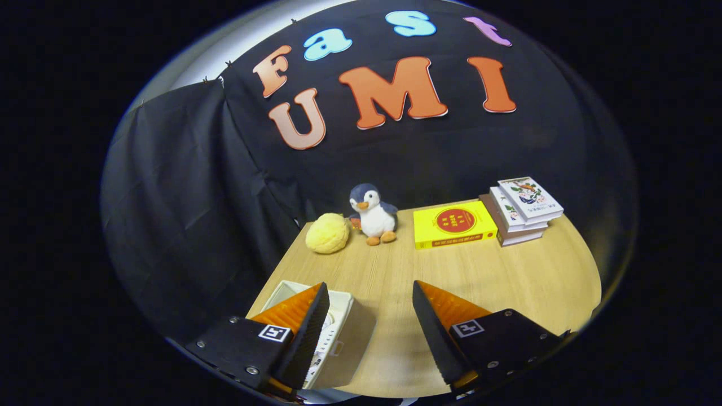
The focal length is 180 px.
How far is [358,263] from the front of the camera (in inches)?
23.27

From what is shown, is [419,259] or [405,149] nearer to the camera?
[419,259]

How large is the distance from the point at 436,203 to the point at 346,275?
21.82 inches

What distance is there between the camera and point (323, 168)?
0.909m

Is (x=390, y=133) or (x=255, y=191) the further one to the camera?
(x=255, y=191)

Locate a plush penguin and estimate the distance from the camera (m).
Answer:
(372, 214), 0.626 m

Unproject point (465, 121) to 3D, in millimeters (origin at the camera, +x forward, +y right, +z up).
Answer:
(568, 377, 397)

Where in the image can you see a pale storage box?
(340, 307)

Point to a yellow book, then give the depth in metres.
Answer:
(454, 224), 0.550 metres

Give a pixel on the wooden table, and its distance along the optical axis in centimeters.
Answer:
[507,282], 33.7 centimeters

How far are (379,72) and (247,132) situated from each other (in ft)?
2.818

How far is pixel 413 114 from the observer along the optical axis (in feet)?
2.018

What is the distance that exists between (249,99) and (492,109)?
48.18 inches

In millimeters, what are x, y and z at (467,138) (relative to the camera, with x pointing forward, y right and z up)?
(608, 395, 330)

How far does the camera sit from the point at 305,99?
67.1cm

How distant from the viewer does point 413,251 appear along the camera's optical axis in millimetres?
557

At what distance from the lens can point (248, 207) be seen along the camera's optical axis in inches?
36.01

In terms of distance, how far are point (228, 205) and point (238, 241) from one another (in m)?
0.235

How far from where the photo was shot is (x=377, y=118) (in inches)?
26.18

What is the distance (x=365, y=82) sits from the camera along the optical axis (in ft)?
1.858

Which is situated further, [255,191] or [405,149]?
[255,191]

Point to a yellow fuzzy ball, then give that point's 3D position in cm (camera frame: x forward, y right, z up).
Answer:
[327, 233], at (62.8, -14.0, -8.9)
